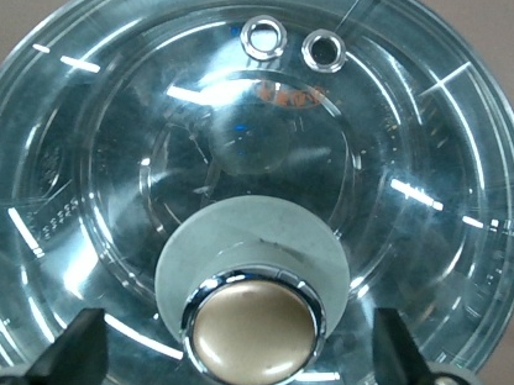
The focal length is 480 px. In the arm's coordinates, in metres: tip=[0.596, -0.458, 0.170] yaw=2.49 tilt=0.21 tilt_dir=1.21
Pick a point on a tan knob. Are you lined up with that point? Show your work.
Tan knob: pixel (252, 332)
Spot straight below the gripper: (240, 320)
Offset right in the picture ≈ 0.004 m
Offset up in the picture ≈ 0.011 m, ignoring height (the point only appears below the landing spot because of the viewpoint)
Picture right, in the arm's axes = (cos(yaw), sin(yaw)) = (cos(2.49), sin(2.49)) = (-0.795, 0.606)
Picture up, in the arm's axes = (-sin(yaw), cos(yaw)) = (-0.606, -0.795)
Move = offset right × picture right + offset up × picture up = 0.004 × (-0.795, 0.606) + 0.011 × (-0.606, -0.795) = (-0.010, -0.006) m
Target = tip + move = (0.596, -0.458) + (-0.010, -0.006) = (0.586, -0.464) m
Distance to move = √((-0.010)² + (-0.006)²) = 0.012 m
Lined up (within 0.02 m)? 0.012 < 0.02, so yes
